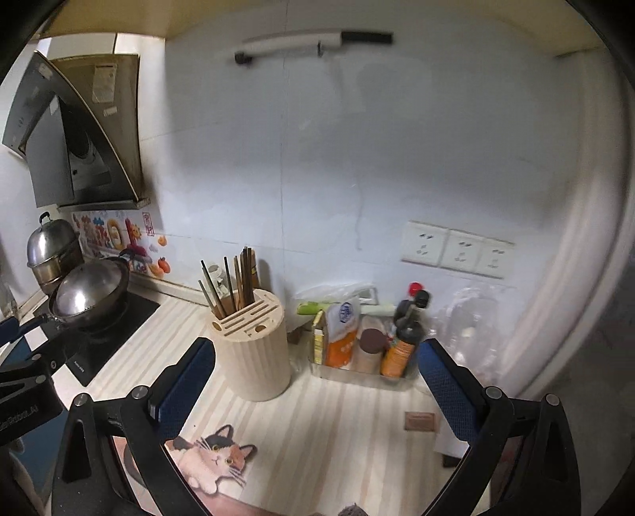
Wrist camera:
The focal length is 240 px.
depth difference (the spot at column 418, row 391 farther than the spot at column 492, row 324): 0.070 metres
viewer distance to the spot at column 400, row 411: 0.446 metres
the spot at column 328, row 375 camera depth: 0.516 metres
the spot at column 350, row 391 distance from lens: 0.498 metres
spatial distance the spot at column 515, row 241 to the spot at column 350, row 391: 0.498 metres
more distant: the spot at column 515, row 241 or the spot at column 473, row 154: the spot at column 515, row 241
